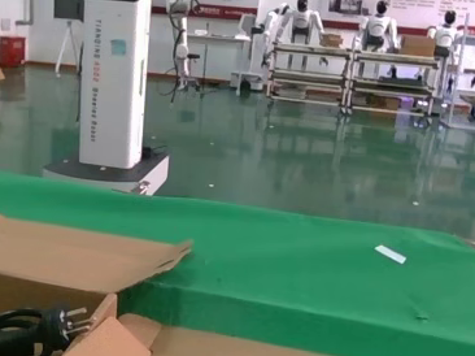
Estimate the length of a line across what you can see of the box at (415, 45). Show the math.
Actual size ~ 35.9 cm
Opposite edges: (401, 44), (434, 48)
Apparent size = sqrt((434 - 401)**2 + (48 - 44)**2) = 33 px
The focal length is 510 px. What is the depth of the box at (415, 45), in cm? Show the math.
Depth = focal length * actual size / apparent size = 510 * 35.9 / 33 = 554.8 cm
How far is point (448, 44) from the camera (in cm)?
545.0
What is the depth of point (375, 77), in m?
5.826
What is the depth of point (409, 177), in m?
3.782
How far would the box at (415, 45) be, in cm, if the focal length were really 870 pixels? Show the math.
Depth = focal length * actual size / apparent size = 870 * 35.9 / 33 = 946.5 cm
